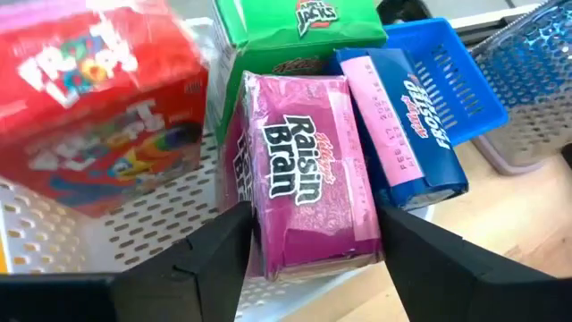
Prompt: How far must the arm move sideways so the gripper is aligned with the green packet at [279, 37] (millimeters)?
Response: It comes to 14 millimeters left.

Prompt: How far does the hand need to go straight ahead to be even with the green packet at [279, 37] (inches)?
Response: About 1.0 inches along the axis.

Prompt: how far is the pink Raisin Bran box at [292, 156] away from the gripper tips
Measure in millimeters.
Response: Close to 27 millimeters.

